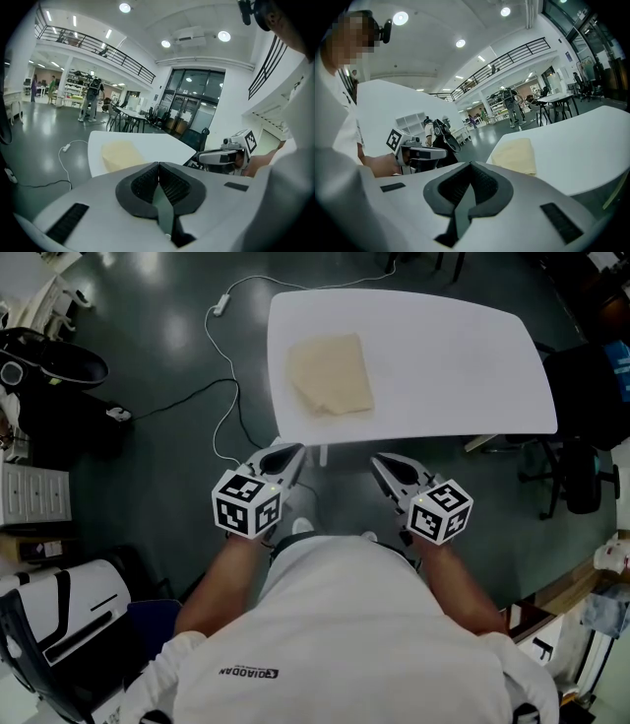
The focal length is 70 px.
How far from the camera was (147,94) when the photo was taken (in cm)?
588.8

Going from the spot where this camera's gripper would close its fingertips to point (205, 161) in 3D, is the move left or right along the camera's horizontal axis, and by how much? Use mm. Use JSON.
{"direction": "right", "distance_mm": 107}

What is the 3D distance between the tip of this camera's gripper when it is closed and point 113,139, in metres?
0.599

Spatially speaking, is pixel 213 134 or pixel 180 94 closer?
pixel 213 134

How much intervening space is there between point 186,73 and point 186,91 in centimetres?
159.9

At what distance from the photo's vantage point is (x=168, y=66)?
4789mm

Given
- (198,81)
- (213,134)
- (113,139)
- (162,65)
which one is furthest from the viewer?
(162,65)

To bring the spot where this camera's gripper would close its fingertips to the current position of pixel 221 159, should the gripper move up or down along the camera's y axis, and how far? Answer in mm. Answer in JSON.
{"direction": "down", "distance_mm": 30}

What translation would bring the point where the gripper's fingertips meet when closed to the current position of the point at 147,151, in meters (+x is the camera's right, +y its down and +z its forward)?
(-0.097, 0.164, 0.488)

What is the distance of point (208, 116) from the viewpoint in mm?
3486

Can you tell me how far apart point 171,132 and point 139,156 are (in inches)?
171.21

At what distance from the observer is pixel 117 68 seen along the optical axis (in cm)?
334.3

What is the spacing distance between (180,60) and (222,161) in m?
5.909

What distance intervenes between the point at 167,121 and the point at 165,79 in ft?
10.223

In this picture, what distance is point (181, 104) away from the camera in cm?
437.6

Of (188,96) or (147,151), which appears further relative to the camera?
(188,96)

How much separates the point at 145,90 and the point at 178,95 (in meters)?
2.904

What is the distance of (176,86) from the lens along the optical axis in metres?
4.856

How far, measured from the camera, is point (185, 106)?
4.238m

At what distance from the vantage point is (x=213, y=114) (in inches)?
132.64

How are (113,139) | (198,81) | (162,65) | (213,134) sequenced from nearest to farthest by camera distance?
(113,139) < (213,134) < (198,81) < (162,65)

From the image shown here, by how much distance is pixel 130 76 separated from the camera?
411.0 cm

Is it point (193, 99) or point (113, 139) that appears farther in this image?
point (193, 99)

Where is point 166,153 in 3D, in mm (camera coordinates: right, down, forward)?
(76, 268, 670)

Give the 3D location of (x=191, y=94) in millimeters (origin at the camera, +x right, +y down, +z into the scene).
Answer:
(1921, -1804, 3994)

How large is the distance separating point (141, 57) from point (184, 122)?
5370 mm

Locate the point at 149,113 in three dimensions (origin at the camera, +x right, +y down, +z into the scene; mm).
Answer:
(-583, -760, 4679)
